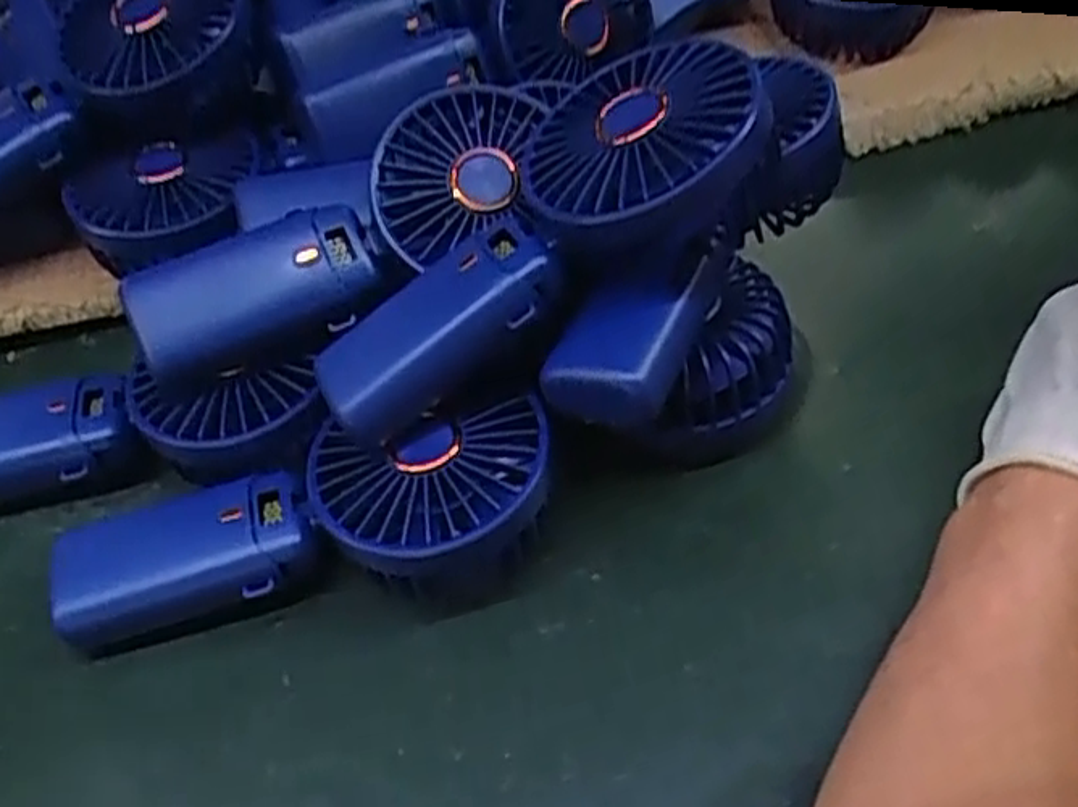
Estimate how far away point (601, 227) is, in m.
0.34
